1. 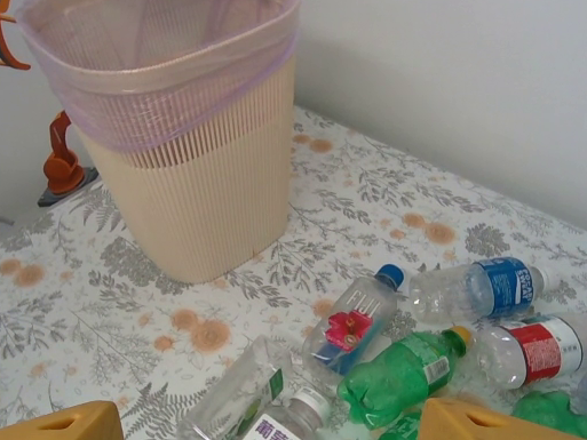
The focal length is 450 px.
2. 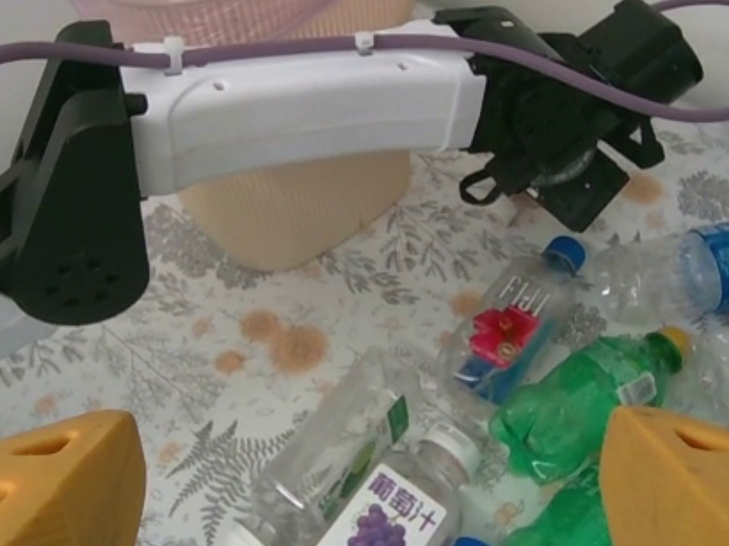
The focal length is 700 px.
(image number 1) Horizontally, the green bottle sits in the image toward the right.
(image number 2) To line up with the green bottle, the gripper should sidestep right.
